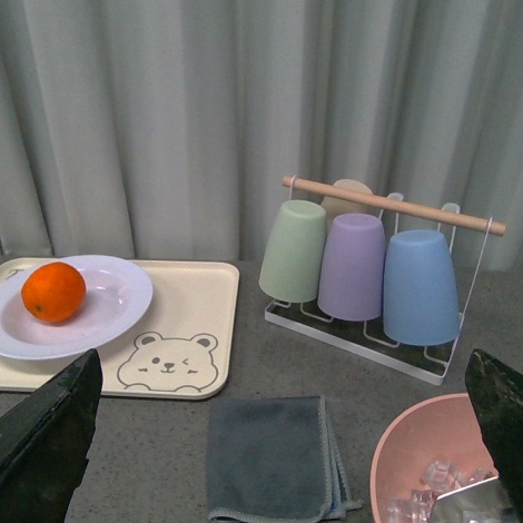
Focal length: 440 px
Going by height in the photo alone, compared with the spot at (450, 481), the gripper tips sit higher.
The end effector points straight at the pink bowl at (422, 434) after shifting 137 mm right and 224 mm down.
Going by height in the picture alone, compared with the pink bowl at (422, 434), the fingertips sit higher.
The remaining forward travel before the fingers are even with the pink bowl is 158 mm.
